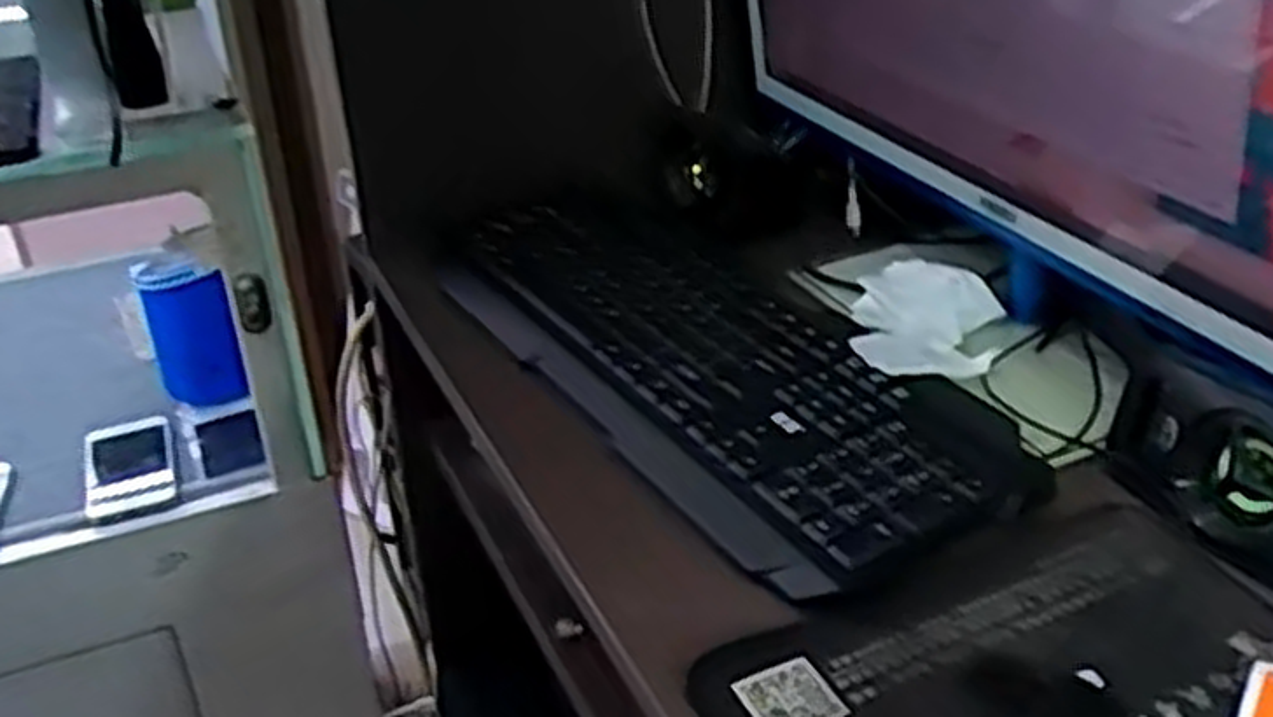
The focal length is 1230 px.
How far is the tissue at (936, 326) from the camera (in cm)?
73.6
